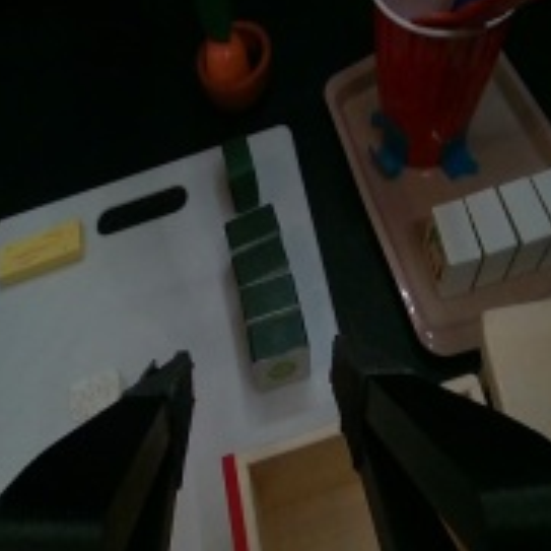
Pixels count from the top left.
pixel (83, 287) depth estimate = 16 inches
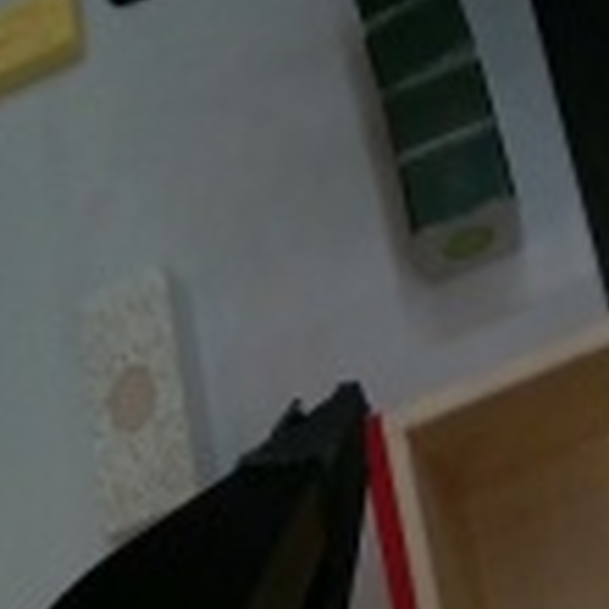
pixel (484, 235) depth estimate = 12 inches
